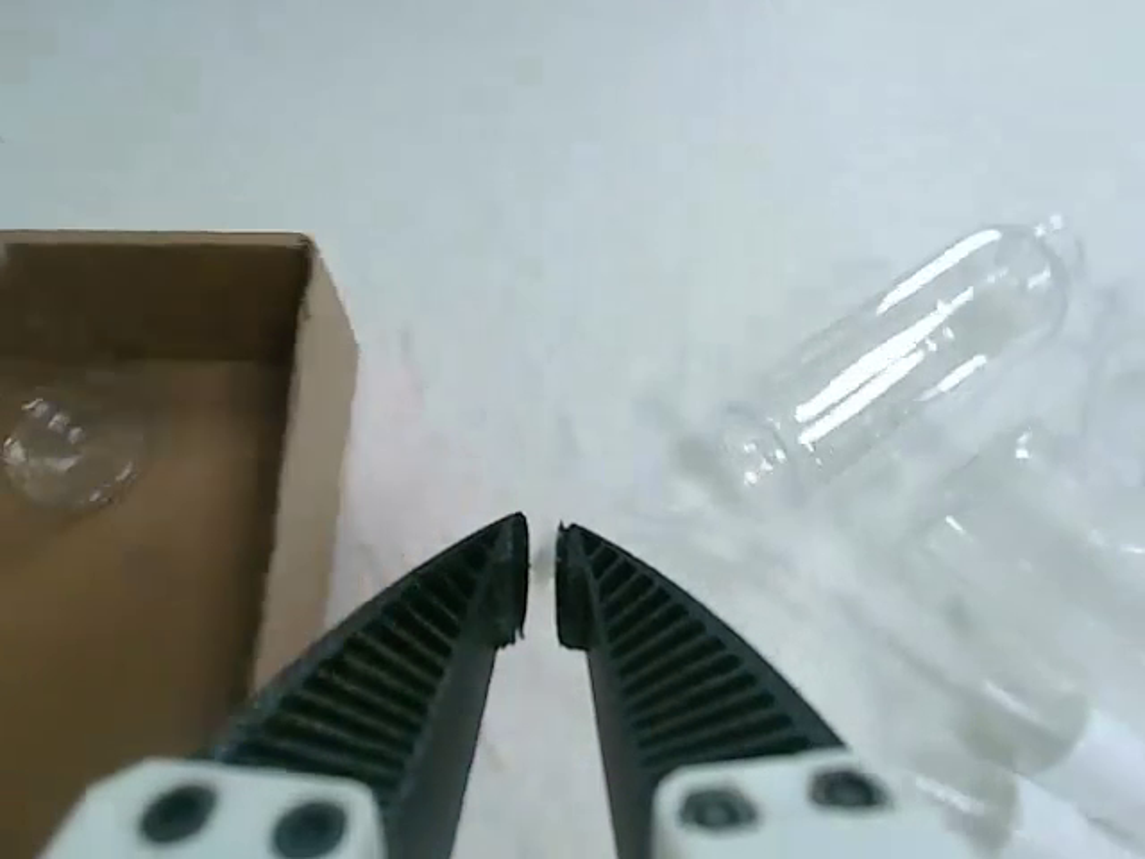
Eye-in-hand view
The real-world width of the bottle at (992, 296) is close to 0.035 metres.
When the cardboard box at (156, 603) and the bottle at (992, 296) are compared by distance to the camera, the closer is the cardboard box.
